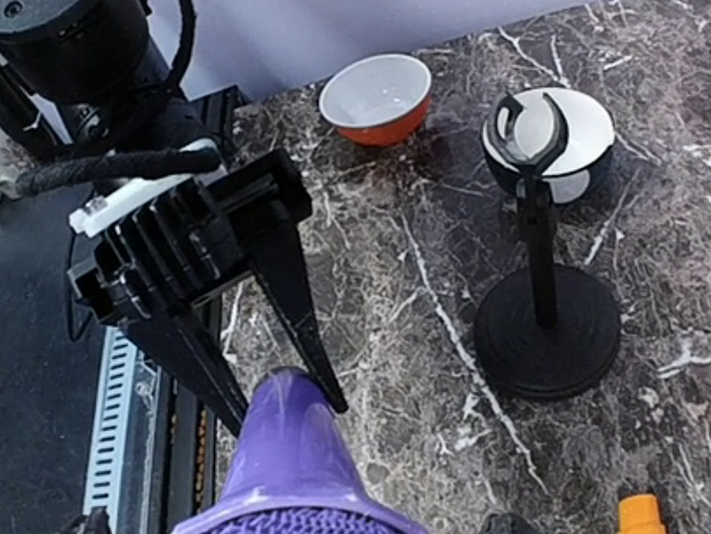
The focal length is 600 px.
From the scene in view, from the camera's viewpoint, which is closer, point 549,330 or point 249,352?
point 549,330

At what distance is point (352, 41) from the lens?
748mm

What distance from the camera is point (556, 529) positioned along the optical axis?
0.35 meters

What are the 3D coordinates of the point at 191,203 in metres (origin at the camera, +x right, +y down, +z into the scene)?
(-0.040, -0.016, 0.144)

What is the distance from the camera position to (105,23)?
0.18m

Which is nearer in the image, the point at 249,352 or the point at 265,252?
the point at 265,252

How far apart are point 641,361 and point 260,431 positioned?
0.34 m

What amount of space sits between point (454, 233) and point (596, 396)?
0.19 metres

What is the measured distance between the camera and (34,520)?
1.486ft

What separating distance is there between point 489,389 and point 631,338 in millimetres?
113

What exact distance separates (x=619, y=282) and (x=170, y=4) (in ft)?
1.97

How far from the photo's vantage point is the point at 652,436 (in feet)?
1.21

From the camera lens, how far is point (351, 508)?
76 mm

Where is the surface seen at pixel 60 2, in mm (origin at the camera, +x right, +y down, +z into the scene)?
(-91, -83, 160)

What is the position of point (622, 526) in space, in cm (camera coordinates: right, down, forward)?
(16.6, 15.8, 32.2)

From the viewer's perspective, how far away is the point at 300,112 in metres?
0.70

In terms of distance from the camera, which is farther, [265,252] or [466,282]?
[466,282]

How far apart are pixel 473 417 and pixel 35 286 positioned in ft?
1.72

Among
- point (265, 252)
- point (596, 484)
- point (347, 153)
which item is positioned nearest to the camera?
point (265, 252)

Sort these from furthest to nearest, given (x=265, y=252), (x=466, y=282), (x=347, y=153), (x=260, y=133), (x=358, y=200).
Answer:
(x=260, y=133)
(x=347, y=153)
(x=358, y=200)
(x=466, y=282)
(x=265, y=252)

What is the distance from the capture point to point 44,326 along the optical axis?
60.1cm

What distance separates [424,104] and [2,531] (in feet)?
1.89

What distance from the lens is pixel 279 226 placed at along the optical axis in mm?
219
